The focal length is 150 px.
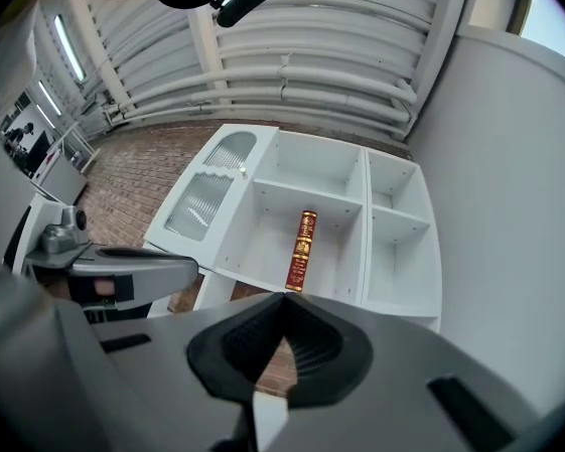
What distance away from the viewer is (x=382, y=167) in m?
0.536

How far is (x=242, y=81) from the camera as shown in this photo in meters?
0.983

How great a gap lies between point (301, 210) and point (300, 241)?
0.130m

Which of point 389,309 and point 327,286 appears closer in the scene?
point 389,309

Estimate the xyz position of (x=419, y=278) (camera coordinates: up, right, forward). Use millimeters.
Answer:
(-180, 460, 397)

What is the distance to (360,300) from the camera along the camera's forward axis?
340mm

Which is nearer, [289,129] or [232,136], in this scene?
[232,136]

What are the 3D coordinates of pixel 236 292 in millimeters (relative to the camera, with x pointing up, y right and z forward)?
(-270, -187, 576)

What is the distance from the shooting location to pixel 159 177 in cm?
93.8

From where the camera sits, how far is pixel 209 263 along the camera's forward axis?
37.0cm

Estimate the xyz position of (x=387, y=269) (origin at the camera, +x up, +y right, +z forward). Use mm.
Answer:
(-180, 429, 543)

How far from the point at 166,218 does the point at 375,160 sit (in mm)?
796

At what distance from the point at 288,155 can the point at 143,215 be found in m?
0.997

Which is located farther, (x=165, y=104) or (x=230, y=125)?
(x=165, y=104)

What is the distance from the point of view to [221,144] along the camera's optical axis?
578mm

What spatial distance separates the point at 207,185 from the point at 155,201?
0.702m

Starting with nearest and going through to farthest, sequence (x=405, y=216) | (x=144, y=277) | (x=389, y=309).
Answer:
1. (x=144, y=277)
2. (x=389, y=309)
3. (x=405, y=216)

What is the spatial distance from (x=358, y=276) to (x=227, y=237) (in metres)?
0.374

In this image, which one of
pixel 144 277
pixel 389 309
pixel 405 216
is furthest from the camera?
pixel 405 216

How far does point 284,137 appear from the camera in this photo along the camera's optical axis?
1.923 feet

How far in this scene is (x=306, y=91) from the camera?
0.810 meters

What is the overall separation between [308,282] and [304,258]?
0.165m

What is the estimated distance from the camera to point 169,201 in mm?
458
